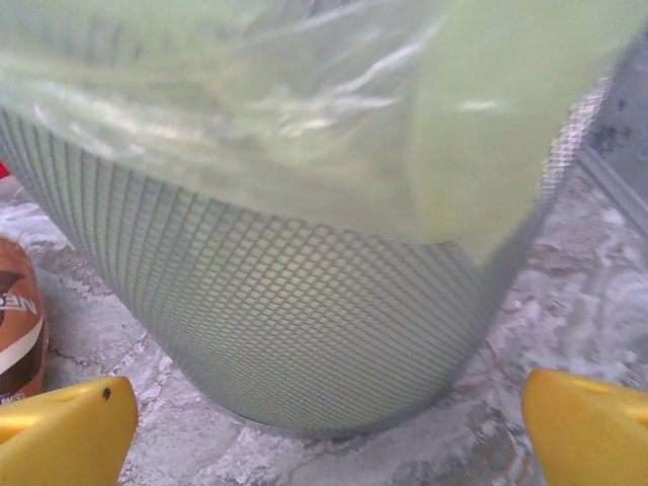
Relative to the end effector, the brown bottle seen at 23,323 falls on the left.
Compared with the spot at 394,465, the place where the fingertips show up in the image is higher.
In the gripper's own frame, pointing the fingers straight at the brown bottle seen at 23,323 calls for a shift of 169 mm to the left and 62 mm down.
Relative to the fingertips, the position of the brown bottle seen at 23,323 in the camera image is higher.
